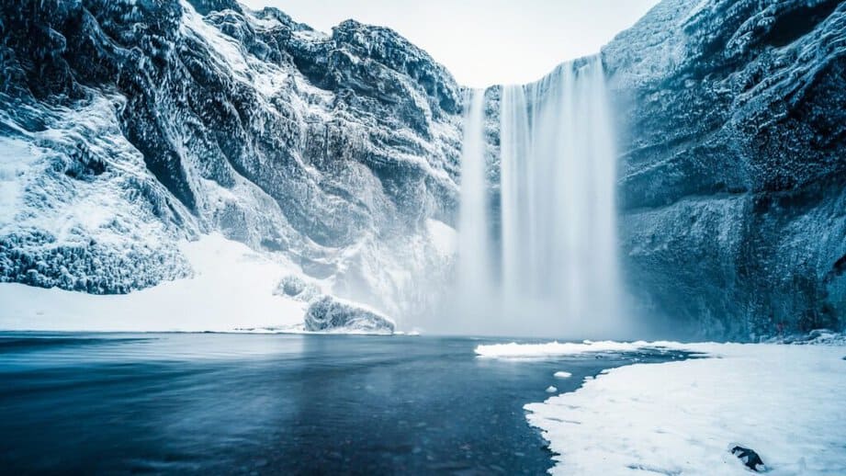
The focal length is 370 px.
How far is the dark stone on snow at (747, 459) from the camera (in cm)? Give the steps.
Edge pixels: (733, 446), (760, 470)
Real size ≈ 33.8 cm
Size in the image = √((760 − 733)² + (470 − 446)²) = 36 px
Depth = focal length × real size / size in the image = 370 × 33.8 / 36 = 347.4 cm
